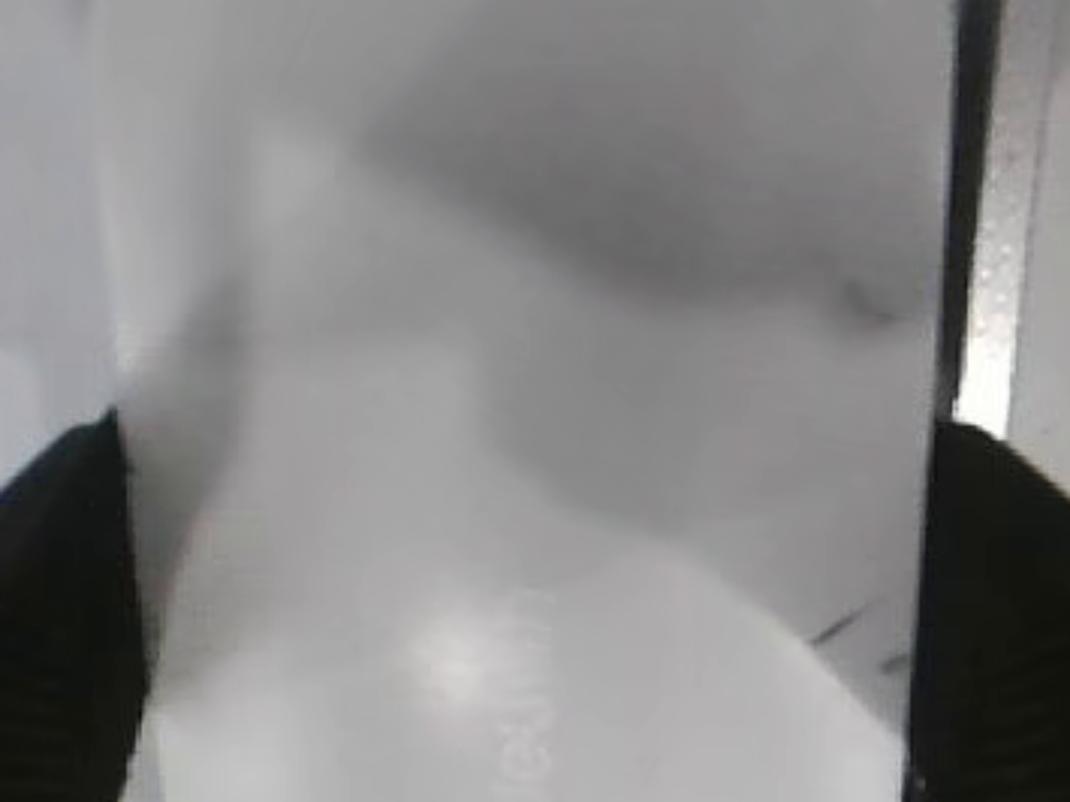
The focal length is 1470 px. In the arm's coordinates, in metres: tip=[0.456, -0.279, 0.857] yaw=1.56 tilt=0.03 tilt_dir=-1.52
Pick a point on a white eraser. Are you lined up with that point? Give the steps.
White eraser: at (528, 299)
Where the gripper would land: (520, 520)
Offset right in the image ≈ 0.001 m
Offset up in the image ≈ 0.024 m
Image right, in the arm's axes = (cos(yaw), sin(yaw)) = (cos(1.56), sin(1.56)) = (0.011, 1.000)
Image up, in the arm's axes = (-sin(yaw), cos(yaw)) = (-1.000, 0.011)
Move = offset right · image right + offset up · image up = 0.001 · (0.011, 1.000) + 0.024 · (-1.000, 0.011) = (-0.024, 0.001) m
Goal = tip + move = (0.456, -0.279) + (-0.024, 0.001) = (0.432, -0.278) m
Distance to move = √((-0.024)² + 0.001²) = 0.024 m
Lined up (within 0.02 m)? 0.024 ≥ 0.02, so no
